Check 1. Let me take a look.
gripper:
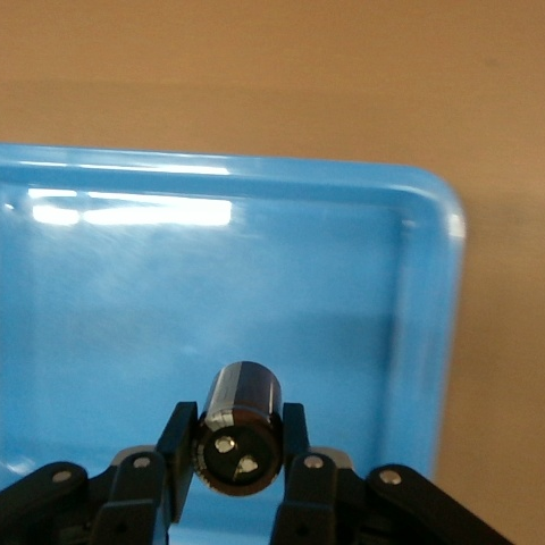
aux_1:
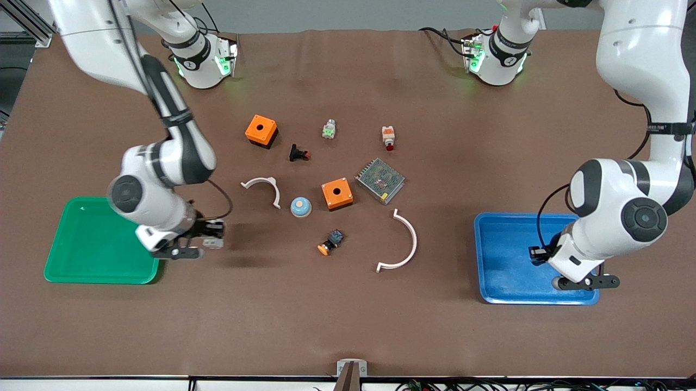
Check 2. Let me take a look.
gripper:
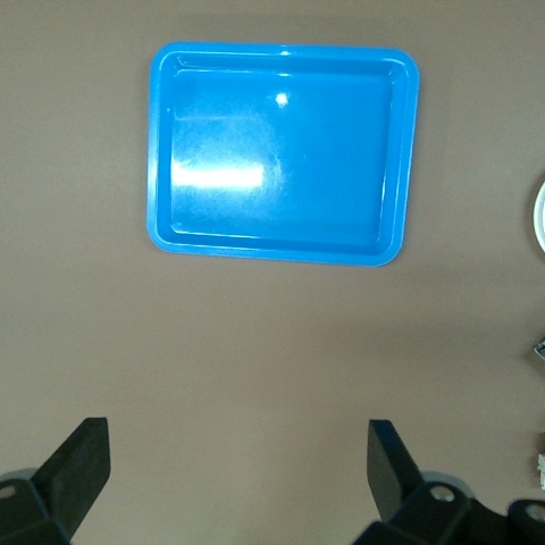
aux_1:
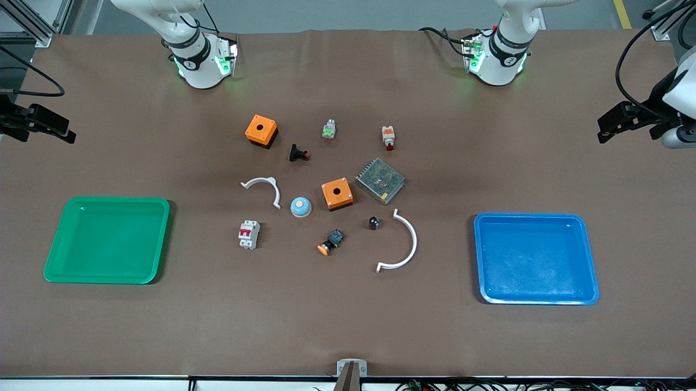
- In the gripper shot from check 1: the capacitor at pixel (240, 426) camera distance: 5.4 inches
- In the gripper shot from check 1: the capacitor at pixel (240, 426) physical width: 1.0 inches
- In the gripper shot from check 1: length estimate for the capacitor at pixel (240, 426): 1.9 inches
